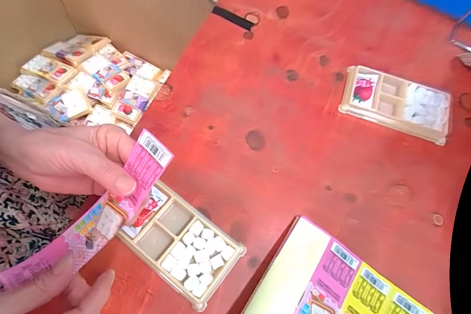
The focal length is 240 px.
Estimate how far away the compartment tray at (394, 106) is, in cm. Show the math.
Edge pixels: (344, 87), (449, 122)
Real size ≈ 14.9 cm
Size in pixels = √((449 - 344)² + (122 - 87)²) = 111 px
Depth = focal length × real size / size in pixels = 240 × 14.9 / 111 = 32.2 cm
